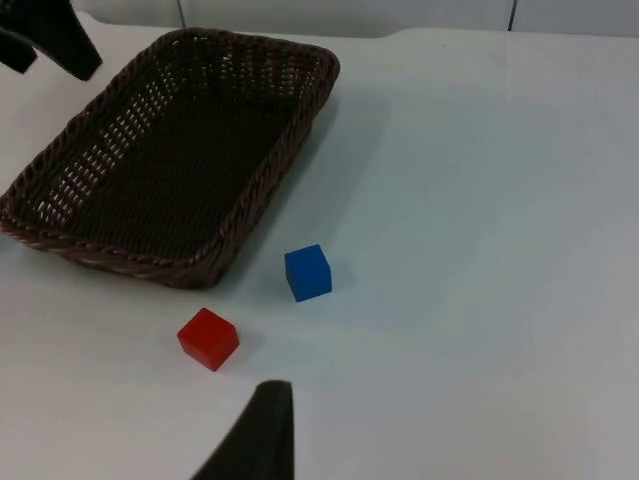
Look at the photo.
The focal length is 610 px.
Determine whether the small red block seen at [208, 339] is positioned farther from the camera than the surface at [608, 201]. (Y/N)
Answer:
N.
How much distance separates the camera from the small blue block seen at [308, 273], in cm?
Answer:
46.2 centimetres.
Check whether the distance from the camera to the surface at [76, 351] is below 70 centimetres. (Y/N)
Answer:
Y.
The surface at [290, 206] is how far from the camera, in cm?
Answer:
54.9 centimetres.
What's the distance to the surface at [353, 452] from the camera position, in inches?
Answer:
15.7 inches.
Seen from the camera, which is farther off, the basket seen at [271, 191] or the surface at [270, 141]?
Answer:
The surface at [270, 141].
